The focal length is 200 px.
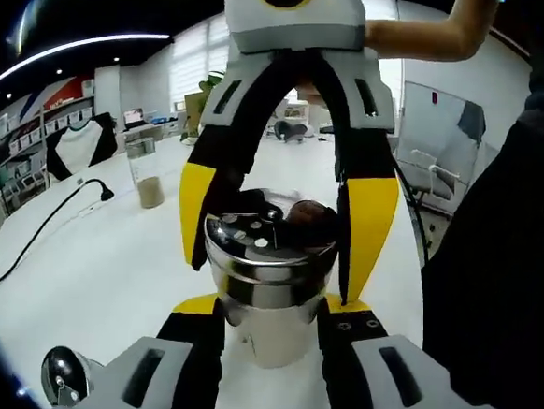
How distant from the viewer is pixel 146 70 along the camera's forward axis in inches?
128.01

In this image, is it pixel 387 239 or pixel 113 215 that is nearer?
pixel 387 239

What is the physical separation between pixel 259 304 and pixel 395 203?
63mm

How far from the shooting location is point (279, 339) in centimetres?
8.5

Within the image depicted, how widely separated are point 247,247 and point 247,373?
0.384 feet

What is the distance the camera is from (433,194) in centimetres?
113.5

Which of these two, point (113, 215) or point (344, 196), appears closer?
point (344, 196)

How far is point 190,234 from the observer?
81mm

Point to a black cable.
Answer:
[49,219]

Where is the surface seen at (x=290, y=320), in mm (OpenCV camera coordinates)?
(8, 52, 78)

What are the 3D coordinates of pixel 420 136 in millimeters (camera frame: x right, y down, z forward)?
(1431, -671, 1424)

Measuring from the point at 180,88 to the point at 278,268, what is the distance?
13.710ft

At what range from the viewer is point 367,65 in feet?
0.248

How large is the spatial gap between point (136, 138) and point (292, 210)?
3.979 metres

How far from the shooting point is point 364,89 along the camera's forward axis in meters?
0.074

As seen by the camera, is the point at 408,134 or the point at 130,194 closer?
the point at 130,194

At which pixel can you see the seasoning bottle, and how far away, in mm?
[276, 337], 84 mm

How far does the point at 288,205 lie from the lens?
0.088 m

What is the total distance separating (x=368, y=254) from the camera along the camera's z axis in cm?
6.1
